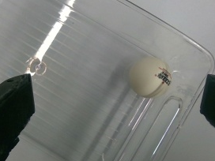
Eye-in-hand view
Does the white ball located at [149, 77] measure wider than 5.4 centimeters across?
No
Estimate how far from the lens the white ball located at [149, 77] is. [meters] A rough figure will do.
0.15 meters
